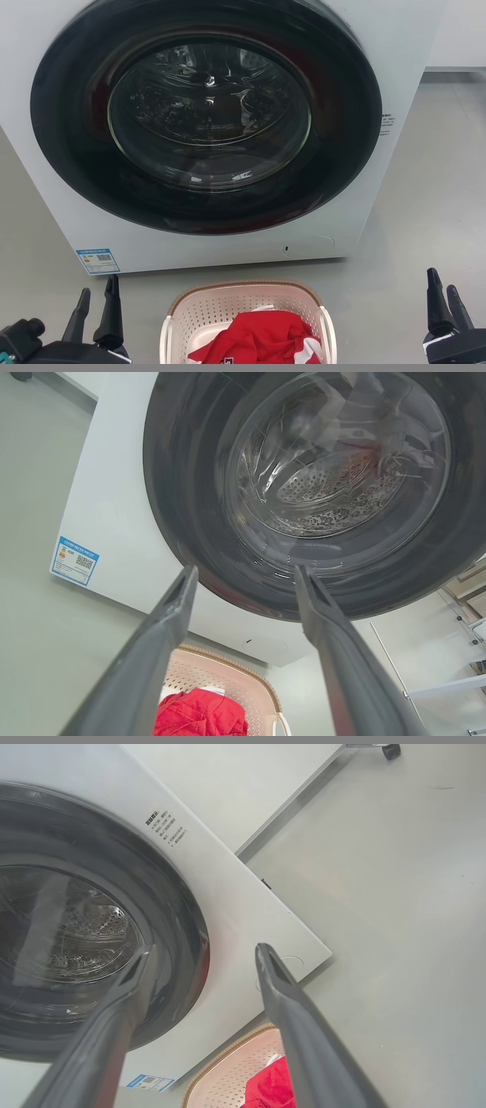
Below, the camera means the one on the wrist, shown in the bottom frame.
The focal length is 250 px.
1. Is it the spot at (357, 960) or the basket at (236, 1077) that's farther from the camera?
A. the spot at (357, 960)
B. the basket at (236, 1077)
A.
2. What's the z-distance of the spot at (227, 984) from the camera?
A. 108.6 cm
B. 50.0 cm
B.
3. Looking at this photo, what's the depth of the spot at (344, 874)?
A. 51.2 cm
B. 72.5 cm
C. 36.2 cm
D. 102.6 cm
B.
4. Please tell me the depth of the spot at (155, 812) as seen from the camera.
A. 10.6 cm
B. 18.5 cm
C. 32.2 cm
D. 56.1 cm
C.
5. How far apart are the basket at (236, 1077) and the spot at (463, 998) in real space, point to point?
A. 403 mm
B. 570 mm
A.
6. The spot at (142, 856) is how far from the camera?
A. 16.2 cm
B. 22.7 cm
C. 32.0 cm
C.
